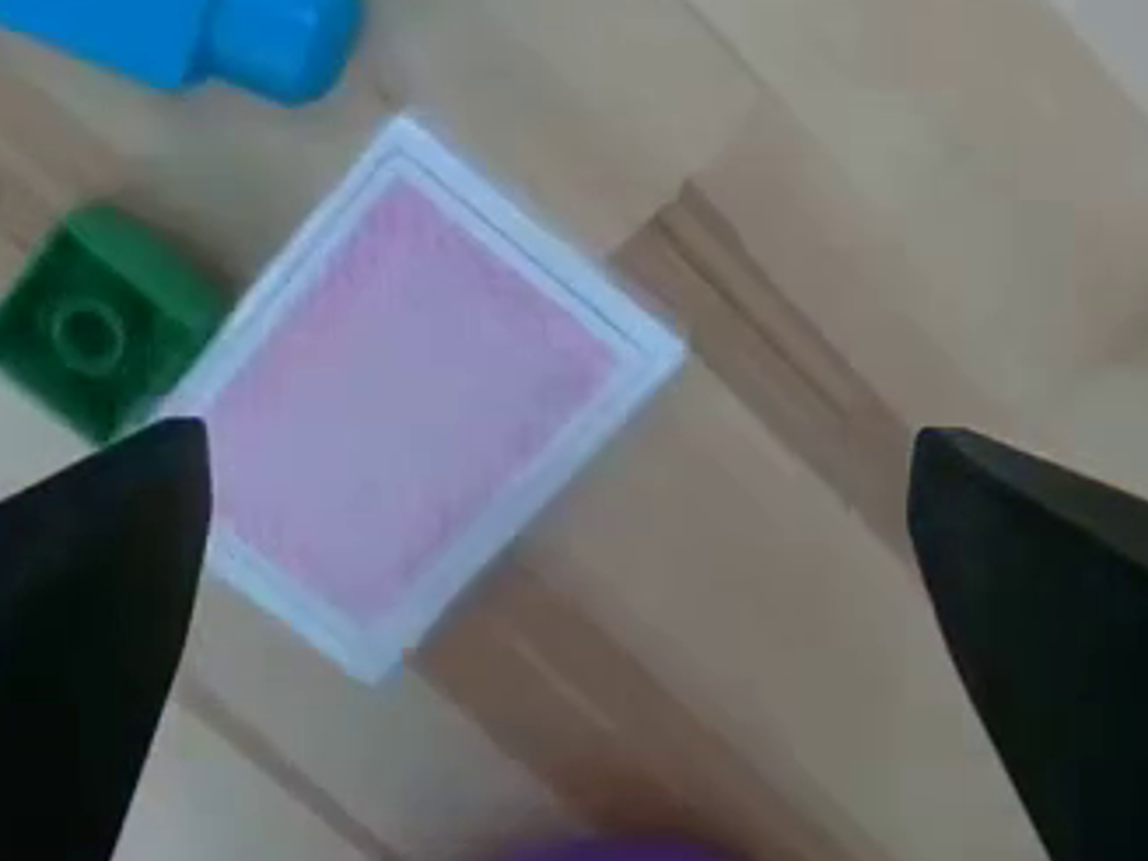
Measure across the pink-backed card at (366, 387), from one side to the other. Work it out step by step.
True size ≈ 6.7 cm
Opposite edges: (250, 289), (529, 523)
Apparent size = sqrt((529 - 250)^2 + (523 - 289)^2) = 364 px
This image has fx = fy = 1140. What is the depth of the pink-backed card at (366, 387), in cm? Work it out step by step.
Depth = focal length * true size / apparent size = 1140 * 6.7 / 364 = 21.0 cm
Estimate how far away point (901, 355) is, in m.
0.215
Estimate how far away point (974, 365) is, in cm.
21.5
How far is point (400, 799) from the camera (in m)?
0.252
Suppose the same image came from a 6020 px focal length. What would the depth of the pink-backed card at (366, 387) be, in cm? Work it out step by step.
Depth = focal length * true size / apparent size = 6020 * 6.7 / 364 = 110.8 cm
